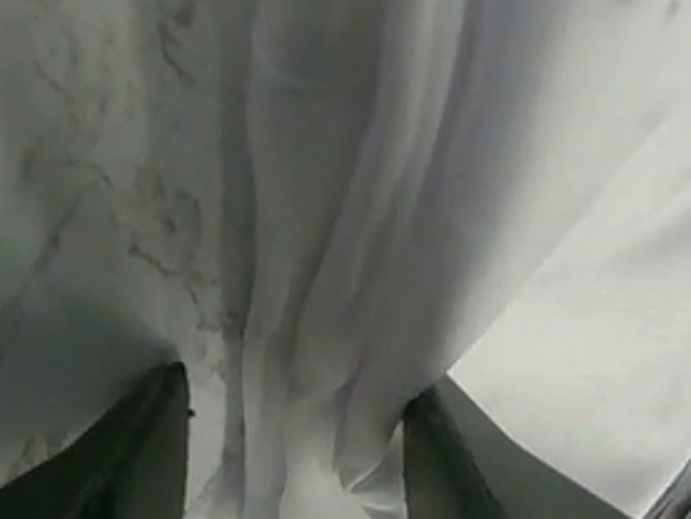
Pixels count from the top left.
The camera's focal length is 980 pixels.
spatial distance the spot at (480,91) to the spot at (118,73) (mm) ... 44
depth difference (the spot at (510,378) farther than the spot at (435,220)) (mm) ... 49
distance camera to the spot at (480,91) (mm) ... 122
the spot at (347,1) camera distance (mm) ... 118
